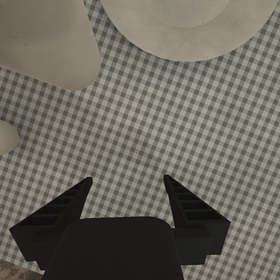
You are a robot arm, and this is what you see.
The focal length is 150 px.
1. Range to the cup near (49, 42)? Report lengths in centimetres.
Around 6.6 centimetres.
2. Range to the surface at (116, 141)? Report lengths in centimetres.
Around 14.2 centimetres.
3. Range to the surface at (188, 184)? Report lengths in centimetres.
Around 14.3 centimetres.
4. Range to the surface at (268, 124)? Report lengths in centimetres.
Around 14.0 centimetres.
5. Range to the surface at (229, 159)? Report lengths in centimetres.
Around 14.2 centimetres.
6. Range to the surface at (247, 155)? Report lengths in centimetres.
Around 14.1 centimetres.
